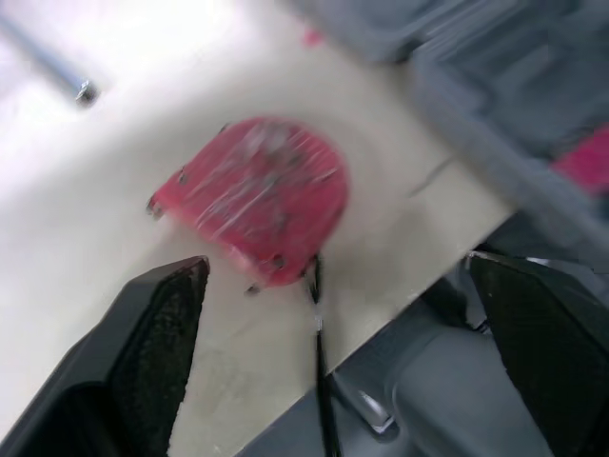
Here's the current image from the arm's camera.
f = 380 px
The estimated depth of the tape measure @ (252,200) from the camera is 12.8 centimetres.
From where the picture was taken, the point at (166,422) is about 7.1 centimetres away.
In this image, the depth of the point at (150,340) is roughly 6.5 centimetres.
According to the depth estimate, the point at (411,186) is 15.7 centimetres from the camera.
